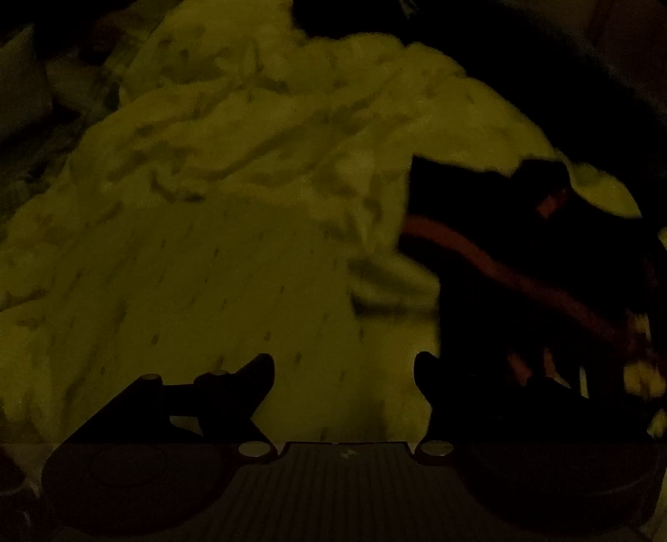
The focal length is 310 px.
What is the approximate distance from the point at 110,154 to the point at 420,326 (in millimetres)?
427

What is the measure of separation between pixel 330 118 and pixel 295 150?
63mm

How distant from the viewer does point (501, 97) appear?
36.9cm

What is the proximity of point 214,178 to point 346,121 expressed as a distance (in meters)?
0.177

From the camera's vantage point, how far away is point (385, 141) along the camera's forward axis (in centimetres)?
34.8

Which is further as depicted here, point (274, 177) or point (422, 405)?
point (274, 177)

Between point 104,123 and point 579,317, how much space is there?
25.38 inches

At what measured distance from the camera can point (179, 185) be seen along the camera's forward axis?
0.311m

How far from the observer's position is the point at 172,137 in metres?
0.316

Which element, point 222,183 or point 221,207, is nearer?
point 221,207

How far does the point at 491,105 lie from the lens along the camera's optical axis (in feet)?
1.149

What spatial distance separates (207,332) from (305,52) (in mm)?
409

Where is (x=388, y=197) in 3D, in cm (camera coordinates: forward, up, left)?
(30.5, 8.4, -4.5)

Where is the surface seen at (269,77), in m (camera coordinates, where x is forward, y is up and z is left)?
(0.361, 0.286, 0.104)

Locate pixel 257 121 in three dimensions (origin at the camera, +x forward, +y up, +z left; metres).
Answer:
(0.348, 0.202, 0.109)

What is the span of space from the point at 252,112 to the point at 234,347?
0.312 metres

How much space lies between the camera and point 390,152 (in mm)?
341

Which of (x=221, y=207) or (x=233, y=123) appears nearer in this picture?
(x=221, y=207)

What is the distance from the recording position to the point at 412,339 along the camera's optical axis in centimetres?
25.9

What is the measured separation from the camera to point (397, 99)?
34.2 centimetres

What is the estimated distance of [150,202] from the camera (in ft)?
0.960
